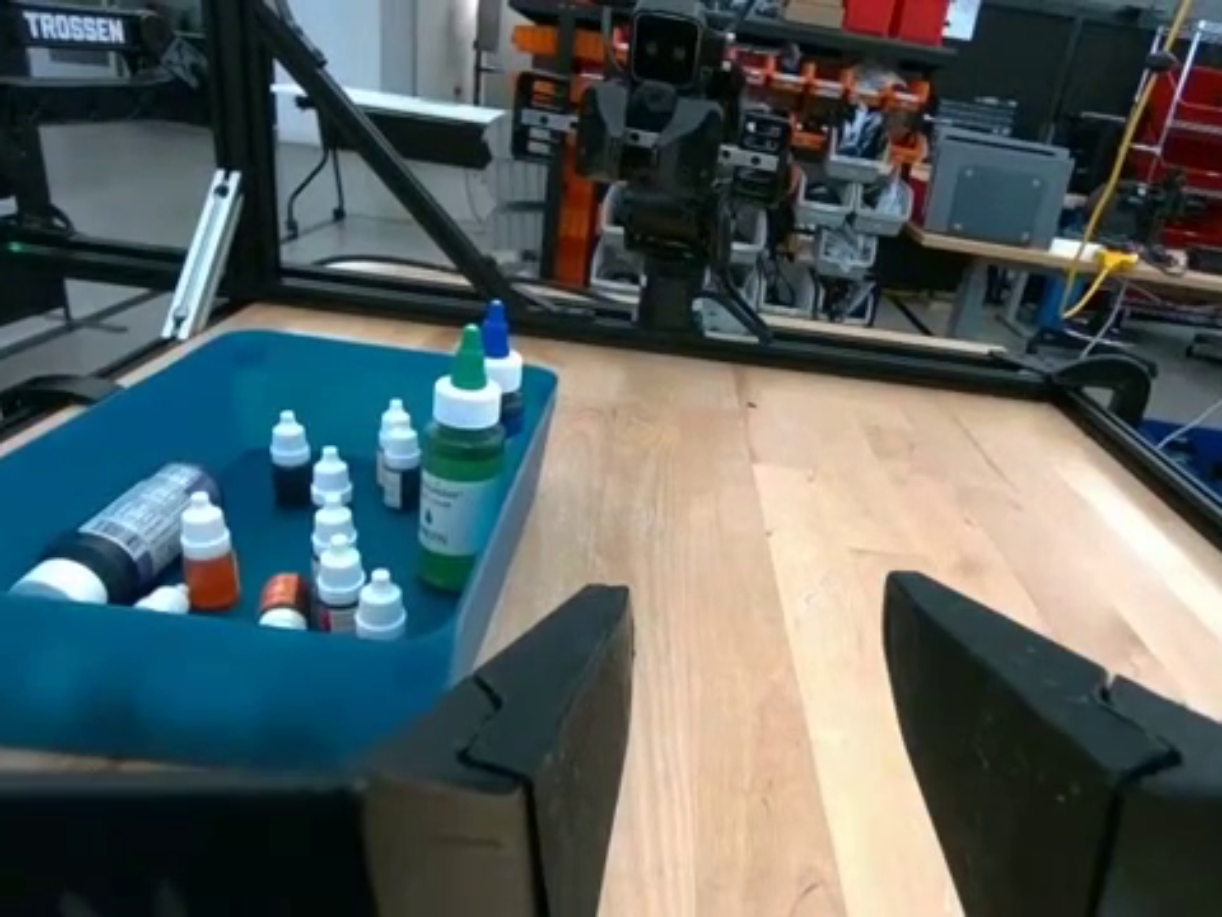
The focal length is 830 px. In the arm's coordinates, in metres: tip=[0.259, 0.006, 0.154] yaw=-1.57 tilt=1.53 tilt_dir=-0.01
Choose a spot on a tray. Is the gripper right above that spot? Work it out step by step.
Tray: pixel (29, 673)
Spot straight below the gripper: below the picture
Offset right in the picture ≈ -0.184 m
Offset up in the picture ≈ 0.097 m
Picture right, in the arm's axes = (cos(yaw), sin(yaw)) = (cos(-1.57), sin(-1.57)) = (0.001, -1.000)
Picture up, in the arm's axes = (-sin(yaw), cos(yaw)) = (1.000, 0.001)
Move = offset right × picture right + offset up × picture up = -0.184 × (0.001, -1.000) + 0.097 × (1.000, 0.001) = (0.097, 0.184) m
Goal = tip + move = (0.259, 0.006) + (0.097, 0.184) = (0.356, 0.190) m
Distance to move = √(0.097² + 0.184²) = 0.208 m
Lined up (within 0.02 m)? 0.208 ≥ 0.02, so no
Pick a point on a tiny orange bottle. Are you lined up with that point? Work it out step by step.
Tiny orange bottle: pixel (204, 536)
Spot straight below the gripper: below the picture
Offset right in the picture ≈ -0.180 m
Offset up in the picture ≈ 0.183 m
Picture right, in the arm's axes = (cos(yaw), sin(yaw)) = (cos(-1.57), sin(-1.57)) = (0.001, -1.000)
Picture up, in the arm's axes = (-sin(yaw), cos(yaw)) = (1.000, 0.001)
Move = offset right × picture right + offset up × picture up = -0.180 × (0.001, -1.000) + 0.183 × (1.000, 0.001) = (0.183, 0.180) m
Goal = tip + move = (0.259, 0.006) + (0.183, 0.180) = (0.442, 0.186) m
Distance to move = √(0.183² + 0.180²) = 0.257 m
Lined up (within 0.02 m)? 0.257 ≥ 0.02, so no
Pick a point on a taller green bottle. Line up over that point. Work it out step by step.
Taller green bottle: pixel (464, 436)
Spot straight below the gripper: below the picture
Offset right in the picture ≈ -0.092 m
Offset up in the picture ≈ 0.226 m
Picture right, in the arm's axes = (cos(yaw), sin(yaw)) = (cos(-1.57), sin(-1.57)) = (0.001, -1.000)
Picture up, in the arm's axes = (-sin(yaw), cos(yaw)) = (1.000, 0.001)
Move = offset right × picture right + offset up × picture up = -0.092 × (0.001, -1.000) + 0.226 × (1.000, 0.001) = (0.226, 0.092) m
Goal = tip + move = (0.259, 0.006) + (0.226, 0.092) = (0.485, 0.098) m
Distance to move = √(0.226² + 0.092²) = 0.244 m
Lined up to begin with (within 0.02 m)? 0.244 ≥ 0.02, so no
